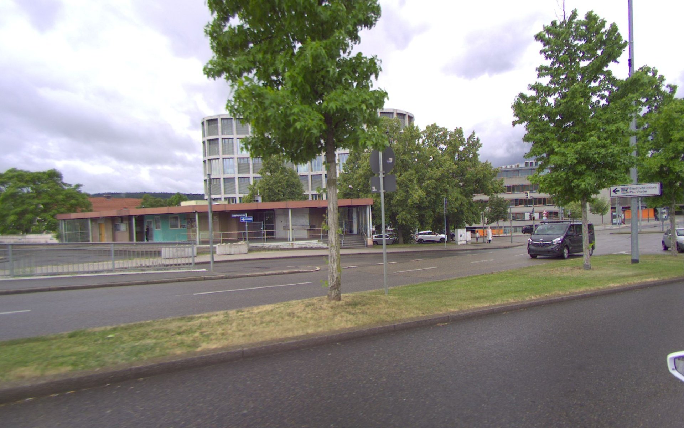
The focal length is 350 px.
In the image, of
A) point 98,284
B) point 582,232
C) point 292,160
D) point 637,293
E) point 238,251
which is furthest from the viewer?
point 238,251

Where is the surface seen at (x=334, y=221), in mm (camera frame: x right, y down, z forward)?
(-170, 79, 5704)

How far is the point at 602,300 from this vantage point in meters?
6.53

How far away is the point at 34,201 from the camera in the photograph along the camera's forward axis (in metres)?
40.7

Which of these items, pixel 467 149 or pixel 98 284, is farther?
pixel 467 149

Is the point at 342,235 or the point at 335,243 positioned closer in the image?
the point at 335,243

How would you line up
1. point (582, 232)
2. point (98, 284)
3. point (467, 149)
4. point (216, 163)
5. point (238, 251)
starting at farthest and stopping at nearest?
point (216, 163), point (467, 149), point (238, 251), point (582, 232), point (98, 284)

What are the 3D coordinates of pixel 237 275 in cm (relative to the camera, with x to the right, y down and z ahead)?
(-374, 198, 1226)

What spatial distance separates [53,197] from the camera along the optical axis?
41.4 m

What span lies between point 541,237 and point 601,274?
1186 cm

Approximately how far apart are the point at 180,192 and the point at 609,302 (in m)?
76.3

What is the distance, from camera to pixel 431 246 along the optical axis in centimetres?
2722

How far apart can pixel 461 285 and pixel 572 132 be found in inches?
269

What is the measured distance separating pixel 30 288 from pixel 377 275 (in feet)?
31.4

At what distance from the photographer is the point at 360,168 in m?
33.6

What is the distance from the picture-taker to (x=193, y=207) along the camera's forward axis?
27.2 meters

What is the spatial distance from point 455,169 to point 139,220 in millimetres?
31729

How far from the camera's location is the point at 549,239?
65.2 ft

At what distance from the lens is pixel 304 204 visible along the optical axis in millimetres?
27162

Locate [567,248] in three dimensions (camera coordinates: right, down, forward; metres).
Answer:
(12.53, 1.72, 19.74)

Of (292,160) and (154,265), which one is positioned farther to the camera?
(154,265)

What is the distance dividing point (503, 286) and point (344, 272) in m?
6.47

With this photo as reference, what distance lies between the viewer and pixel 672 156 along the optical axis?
14366 millimetres
